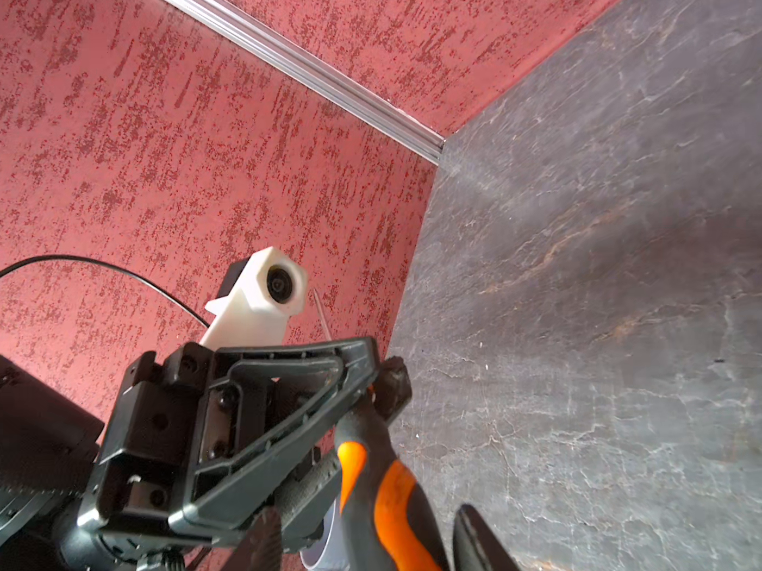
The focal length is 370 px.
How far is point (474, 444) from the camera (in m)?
0.383
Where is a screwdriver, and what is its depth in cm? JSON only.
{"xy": [394, 546], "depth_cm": 8.7}
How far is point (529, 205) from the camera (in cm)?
42.2
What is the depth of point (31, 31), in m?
0.518
